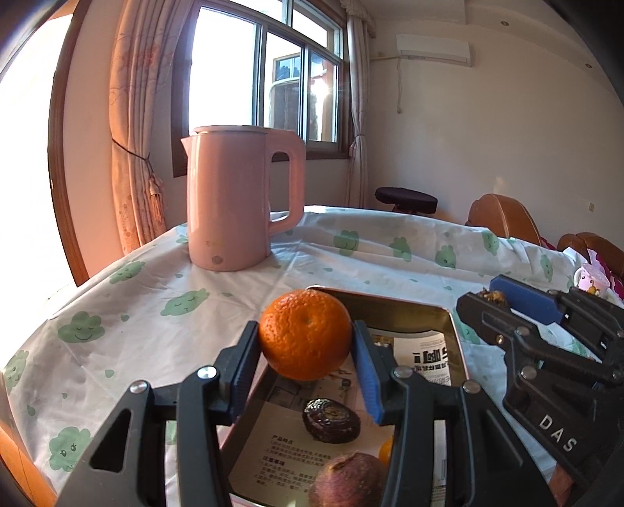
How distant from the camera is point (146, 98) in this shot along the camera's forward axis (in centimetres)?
53.2

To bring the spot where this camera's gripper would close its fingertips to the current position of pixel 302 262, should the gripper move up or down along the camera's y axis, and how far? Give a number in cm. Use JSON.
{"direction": "up", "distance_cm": 4.2}

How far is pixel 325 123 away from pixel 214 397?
7.444ft

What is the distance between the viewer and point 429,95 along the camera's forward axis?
1.712m

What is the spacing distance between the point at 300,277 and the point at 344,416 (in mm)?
221

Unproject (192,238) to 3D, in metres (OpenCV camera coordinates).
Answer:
(-0.173, -0.043, 0.337)

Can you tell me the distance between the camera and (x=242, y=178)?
12.14 inches

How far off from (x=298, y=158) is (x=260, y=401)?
0.319m

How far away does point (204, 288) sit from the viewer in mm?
299

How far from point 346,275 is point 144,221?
0.761m

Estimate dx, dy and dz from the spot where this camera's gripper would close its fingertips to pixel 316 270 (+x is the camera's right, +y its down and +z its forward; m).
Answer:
(0.017, -0.029, 0.223)

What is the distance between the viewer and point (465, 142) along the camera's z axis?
1739mm

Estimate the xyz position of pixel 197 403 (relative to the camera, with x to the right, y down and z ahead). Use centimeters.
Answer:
(-3.3, 4.1, 5.9)

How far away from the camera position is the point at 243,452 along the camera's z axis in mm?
125

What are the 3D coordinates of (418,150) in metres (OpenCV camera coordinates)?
(1.165, -1.202, 2.047)

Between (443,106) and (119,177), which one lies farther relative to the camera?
(443,106)

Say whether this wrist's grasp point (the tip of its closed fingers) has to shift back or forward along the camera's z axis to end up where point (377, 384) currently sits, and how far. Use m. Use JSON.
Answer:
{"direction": "back", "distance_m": 0.059}

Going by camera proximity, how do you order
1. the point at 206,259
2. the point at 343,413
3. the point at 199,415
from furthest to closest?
1. the point at 206,259
2. the point at 343,413
3. the point at 199,415

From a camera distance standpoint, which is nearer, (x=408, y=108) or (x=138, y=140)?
(x=138, y=140)

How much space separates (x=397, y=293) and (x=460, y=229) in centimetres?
23.2

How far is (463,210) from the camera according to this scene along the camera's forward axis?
2.025m

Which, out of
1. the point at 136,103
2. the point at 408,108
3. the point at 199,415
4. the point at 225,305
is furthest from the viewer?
the point at 408,108

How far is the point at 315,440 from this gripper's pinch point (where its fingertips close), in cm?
9.0

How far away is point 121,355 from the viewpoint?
7.12 inches

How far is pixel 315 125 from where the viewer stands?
5.768 ft

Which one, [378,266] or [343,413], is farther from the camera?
[378,266]

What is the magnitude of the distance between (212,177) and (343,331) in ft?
0.928
